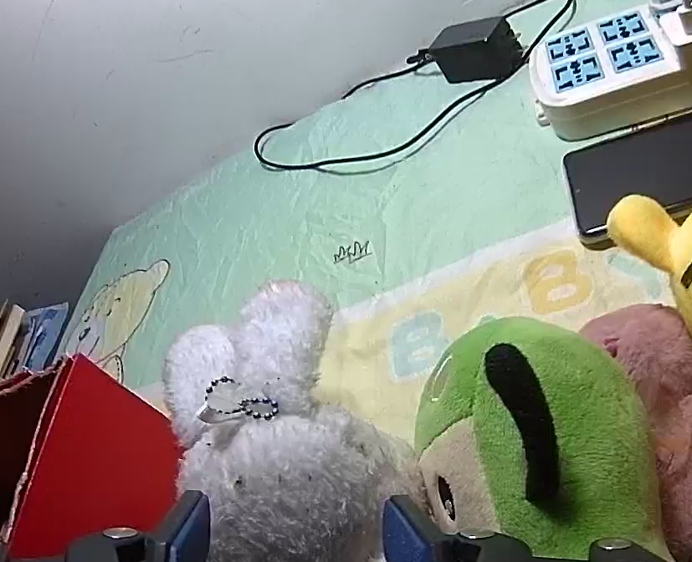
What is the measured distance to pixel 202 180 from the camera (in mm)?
698

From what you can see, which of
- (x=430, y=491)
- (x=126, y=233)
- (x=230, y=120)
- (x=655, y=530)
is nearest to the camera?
(x=655, y=530)

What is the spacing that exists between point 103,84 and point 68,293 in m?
0.37

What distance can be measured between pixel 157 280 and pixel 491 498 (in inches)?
19.80

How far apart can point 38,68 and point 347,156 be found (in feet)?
1.22

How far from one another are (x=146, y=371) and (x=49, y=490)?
0.26 meters

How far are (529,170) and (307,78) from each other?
306 millimetres

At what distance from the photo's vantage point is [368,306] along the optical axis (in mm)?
396

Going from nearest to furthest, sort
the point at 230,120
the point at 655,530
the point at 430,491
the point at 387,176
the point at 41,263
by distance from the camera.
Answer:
the point at 655,530 < the point at 430,491 < the point at 387,176 < the point at 230,120 < the point at 41,263

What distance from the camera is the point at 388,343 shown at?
36.4 cm

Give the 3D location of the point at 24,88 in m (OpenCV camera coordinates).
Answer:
(-0.362, -0.232, 0.628)

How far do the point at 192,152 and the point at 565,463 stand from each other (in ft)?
2.04

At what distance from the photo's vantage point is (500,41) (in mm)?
467

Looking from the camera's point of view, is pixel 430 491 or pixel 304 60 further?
pixel 304 60

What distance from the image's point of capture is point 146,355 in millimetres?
519

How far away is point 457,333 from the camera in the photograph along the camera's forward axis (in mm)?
340

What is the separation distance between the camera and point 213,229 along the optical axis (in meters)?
0.60

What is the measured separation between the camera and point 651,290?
283 mm

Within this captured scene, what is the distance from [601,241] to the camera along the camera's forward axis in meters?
0.32

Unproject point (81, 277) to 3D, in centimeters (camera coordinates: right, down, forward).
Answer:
(-38.0, -1.2, 84.8)

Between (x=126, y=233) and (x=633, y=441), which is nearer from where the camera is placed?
(x=633, y=441)

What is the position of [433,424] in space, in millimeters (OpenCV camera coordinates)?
(26, 42, 181)

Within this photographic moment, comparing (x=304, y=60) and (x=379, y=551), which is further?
(x=304, y=60)
